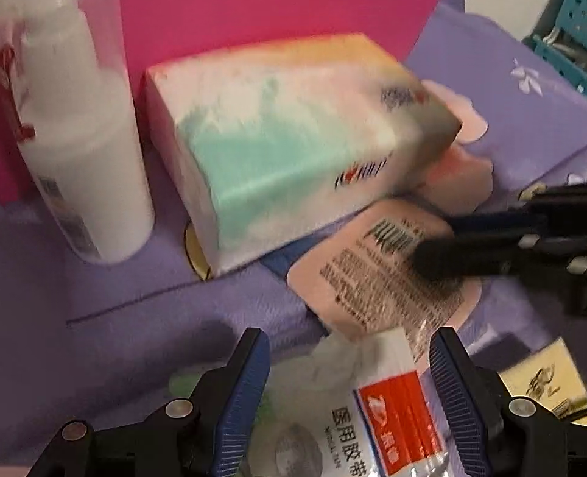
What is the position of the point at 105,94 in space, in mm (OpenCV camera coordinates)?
(-59, -43, 99)

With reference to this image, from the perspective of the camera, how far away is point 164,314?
143 millimetres

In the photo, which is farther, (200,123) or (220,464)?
(200,123)

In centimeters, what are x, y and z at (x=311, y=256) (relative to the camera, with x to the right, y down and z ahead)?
(0.8, 0.8, 16.1)

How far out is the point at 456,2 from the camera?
437 mm

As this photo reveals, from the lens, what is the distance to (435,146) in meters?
0.165

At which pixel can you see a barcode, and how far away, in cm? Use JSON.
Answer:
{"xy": [390, 236], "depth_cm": 16.5}

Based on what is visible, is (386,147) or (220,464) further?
(386,147)

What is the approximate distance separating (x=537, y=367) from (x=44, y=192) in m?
0.204

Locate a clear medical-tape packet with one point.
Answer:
(349, 427)

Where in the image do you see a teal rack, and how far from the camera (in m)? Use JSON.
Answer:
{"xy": [586, 37], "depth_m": 0.538}

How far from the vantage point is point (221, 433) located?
74mm

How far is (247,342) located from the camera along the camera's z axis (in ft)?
0.355

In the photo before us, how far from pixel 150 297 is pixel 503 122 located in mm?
280

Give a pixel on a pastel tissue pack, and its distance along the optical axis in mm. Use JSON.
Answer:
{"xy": [300, 141], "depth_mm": 131}

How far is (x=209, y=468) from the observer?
66 millimetres

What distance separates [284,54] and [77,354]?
157mm

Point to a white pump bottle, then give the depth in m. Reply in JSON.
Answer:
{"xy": [75, 128], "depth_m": 0.095}

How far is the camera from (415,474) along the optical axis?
0.118 metres

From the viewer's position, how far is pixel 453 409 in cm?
8.6

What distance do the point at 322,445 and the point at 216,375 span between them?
0.053 metres

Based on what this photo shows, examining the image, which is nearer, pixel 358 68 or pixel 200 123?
pixel 200 123
